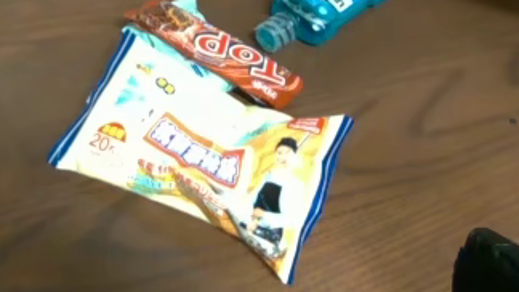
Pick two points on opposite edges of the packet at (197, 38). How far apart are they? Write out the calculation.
Actual span ≈ 16.7 cm
Edges: (144, 7), (294, 97)
Span in the image = √((294 - 144)² + (97 - 7)²) = 175 px
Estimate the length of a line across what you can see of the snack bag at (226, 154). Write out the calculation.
Actual span ≈ 20.6 cm
Edges: (97, 89), (323, 203)
Span in the image = √((323 - 97)² + (203 - 89)²) = 253 px
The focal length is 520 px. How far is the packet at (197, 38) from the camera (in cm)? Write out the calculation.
Distance = focal length · actual span / span in the image = 520 · 16.7 / 175 = 49.6 cm
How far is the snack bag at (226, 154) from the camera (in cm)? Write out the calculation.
Distance = focal length · actual span / span in the image = 520 · 20.6 / 253 = 42.3 cm
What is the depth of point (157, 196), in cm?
41.9
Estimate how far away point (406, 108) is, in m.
0.505
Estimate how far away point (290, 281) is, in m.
0.387
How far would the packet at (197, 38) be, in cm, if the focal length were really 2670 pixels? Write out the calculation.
Distance = focal length · actual span / span in the image = 2670 · 16.7 / 175 = 254.8 cm
